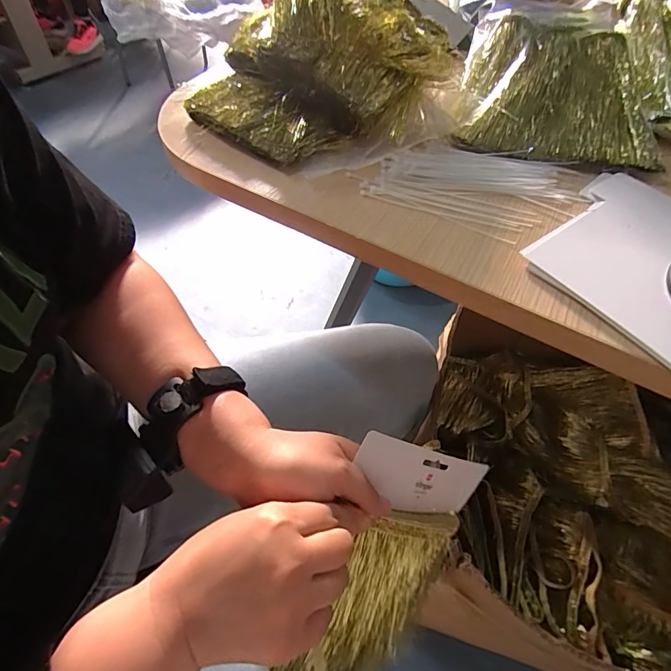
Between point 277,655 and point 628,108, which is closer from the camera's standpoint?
point 277,655

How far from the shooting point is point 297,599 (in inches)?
9.59

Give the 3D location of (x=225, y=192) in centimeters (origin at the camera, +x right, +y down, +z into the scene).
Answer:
(-10.8, -14.2, 39.9)

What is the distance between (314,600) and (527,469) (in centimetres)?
48.4

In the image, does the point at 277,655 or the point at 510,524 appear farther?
the point at 510,524

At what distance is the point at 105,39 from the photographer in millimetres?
1941

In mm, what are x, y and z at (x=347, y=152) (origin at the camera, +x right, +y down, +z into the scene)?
(12, -186, 407)

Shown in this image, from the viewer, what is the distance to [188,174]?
1.357 feet

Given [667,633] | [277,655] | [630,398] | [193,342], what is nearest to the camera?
[277,655]

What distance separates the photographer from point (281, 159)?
0.388m

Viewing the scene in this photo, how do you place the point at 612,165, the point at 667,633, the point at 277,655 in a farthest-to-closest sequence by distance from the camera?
the point at 667,633
the point at 612,165
the point at 277,655

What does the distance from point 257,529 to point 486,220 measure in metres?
0.299

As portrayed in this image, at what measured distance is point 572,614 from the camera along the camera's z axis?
539 mm

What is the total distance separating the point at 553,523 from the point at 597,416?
0.670 feet

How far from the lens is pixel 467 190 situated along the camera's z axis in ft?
1.248

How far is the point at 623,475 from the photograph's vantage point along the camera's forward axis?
62.9 centimetres

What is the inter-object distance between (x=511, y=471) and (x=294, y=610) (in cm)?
48.9

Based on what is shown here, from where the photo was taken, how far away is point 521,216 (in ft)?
1.196

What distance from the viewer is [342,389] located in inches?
19.42

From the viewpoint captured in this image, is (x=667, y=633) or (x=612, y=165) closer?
(x=612, y=165)

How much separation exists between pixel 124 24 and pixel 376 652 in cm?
191.7

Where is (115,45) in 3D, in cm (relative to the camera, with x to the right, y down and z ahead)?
(-110.0, -145.5, 196.0)

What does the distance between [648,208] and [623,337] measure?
0.523ft
